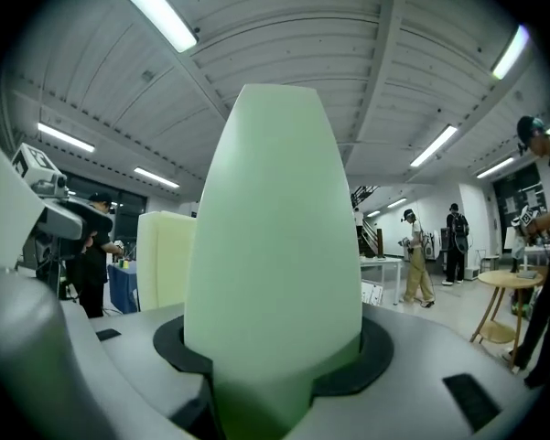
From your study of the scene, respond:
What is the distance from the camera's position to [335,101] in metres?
1.48

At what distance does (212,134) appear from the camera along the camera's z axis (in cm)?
207.1

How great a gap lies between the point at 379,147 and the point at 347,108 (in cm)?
127.2

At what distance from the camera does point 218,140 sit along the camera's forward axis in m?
2.23

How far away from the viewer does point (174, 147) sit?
7.259 feet

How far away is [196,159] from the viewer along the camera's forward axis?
2712 mm

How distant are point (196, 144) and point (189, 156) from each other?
0.50 m

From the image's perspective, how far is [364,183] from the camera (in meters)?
3.40

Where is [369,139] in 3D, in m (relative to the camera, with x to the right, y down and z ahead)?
(1.737, -1.502, 2.084)

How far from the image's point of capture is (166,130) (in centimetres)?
174.2

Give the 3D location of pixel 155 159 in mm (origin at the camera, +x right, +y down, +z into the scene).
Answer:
(-2584, -1333, 2314)

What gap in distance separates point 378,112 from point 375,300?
248.3 centimetres

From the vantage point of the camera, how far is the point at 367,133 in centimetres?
193.6

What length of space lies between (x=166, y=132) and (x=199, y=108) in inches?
33.57

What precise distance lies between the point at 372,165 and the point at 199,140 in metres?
3.79

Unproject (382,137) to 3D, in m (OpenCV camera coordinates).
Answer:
(1.949, -1.521, 1.961)

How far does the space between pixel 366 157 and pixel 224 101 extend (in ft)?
9.68

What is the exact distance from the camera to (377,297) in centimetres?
35.5
